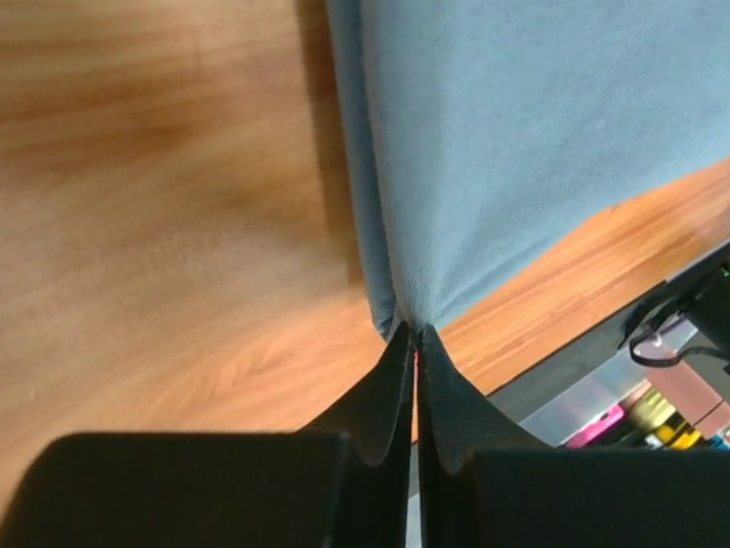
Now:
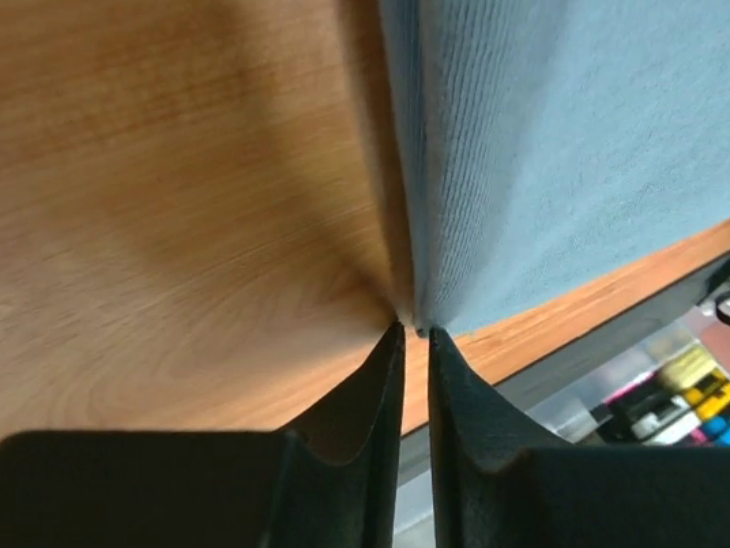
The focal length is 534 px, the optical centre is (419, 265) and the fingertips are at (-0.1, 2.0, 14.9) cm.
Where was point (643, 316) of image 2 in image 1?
[567, 362]
